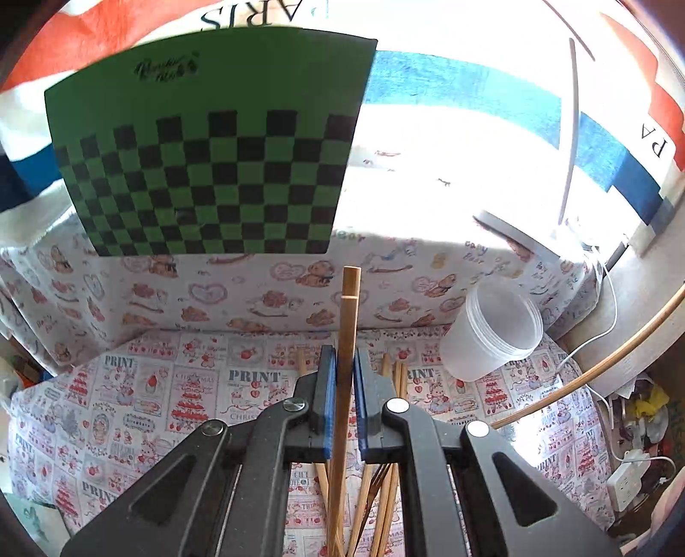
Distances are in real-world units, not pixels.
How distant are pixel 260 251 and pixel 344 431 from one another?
0.116 metres

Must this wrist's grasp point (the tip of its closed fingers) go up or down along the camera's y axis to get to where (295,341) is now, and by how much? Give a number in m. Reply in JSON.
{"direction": "down", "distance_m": 0.025}

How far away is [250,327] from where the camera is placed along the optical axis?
0.266m

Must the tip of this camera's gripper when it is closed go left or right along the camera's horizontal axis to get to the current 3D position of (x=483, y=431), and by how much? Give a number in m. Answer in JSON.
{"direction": "right", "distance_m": 0.044}

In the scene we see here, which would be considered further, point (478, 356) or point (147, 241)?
point (478, 356)

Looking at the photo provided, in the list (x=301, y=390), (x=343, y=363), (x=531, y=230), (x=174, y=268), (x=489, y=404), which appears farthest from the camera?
(x=489, y=404)

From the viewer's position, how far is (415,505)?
1.67 inches

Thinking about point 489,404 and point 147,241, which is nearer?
point 147,241

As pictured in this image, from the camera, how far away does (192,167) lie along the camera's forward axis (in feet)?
0.335

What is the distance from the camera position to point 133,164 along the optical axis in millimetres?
89

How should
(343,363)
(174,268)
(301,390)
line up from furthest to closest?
(174,268) > (343,363) > (301,390)

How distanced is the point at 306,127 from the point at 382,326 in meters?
0.249

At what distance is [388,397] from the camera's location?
0.086 m

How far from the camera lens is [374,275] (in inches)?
9.04

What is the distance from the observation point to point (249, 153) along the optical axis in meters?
0.104

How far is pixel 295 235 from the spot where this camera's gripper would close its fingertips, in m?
0.074

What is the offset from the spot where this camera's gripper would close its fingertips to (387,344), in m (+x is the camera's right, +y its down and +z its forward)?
(0.054, 0.033, 0.166)

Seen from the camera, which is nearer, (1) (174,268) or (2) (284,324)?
(1) (174,268)

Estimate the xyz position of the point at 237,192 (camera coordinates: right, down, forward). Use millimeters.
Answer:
(-53, -47, 120)

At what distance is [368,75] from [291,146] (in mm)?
47

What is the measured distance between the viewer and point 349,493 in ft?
0.601

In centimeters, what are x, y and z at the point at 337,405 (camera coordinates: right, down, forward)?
(-0.2, 5.9, 12.0)

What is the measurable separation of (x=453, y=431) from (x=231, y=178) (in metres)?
0.140

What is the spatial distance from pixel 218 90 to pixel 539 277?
0.372 meters

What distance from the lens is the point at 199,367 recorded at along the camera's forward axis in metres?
0.238

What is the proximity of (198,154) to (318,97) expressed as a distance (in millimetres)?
60

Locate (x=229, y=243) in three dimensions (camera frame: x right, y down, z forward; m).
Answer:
(-0.068, -0.026, 0.148)
